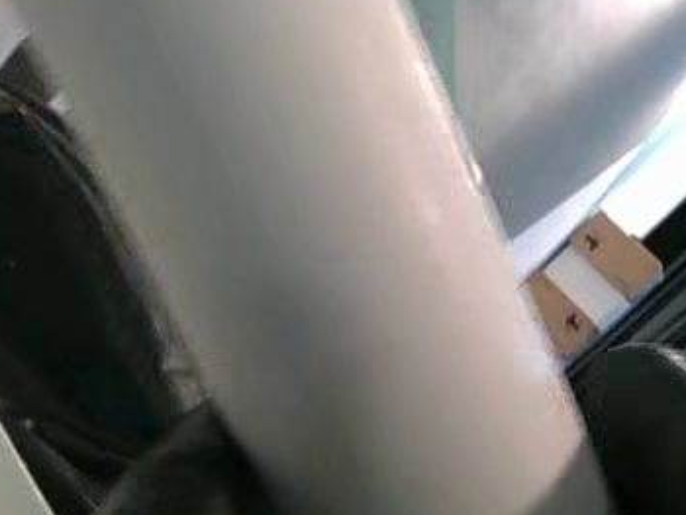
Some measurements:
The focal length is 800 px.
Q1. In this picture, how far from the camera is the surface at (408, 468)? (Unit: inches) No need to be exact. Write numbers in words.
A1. Three inches.

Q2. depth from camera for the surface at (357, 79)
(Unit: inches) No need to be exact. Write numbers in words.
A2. Three inches.

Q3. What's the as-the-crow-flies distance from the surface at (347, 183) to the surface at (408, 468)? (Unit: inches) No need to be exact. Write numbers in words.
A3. One inch.

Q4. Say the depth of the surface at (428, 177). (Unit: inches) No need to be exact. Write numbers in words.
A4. Three inches.

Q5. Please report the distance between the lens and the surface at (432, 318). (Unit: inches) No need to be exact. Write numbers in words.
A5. Three inches.

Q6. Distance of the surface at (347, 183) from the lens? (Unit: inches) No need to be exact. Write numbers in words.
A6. Three inches.

